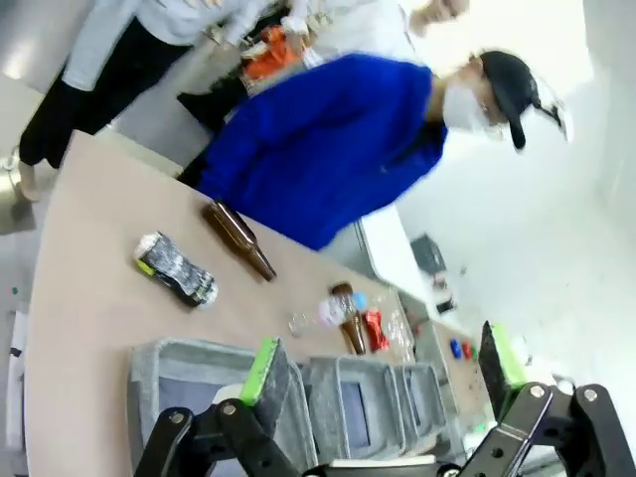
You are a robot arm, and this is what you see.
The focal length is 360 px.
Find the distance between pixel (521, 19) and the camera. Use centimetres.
approximately 146.2 cm

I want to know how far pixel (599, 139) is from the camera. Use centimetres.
approximately 228.1 cm

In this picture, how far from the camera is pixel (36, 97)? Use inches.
approximately 47.4 in

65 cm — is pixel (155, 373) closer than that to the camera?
yes

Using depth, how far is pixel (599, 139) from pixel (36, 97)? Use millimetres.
approximately 3836 mm

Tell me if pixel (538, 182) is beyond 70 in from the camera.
yes

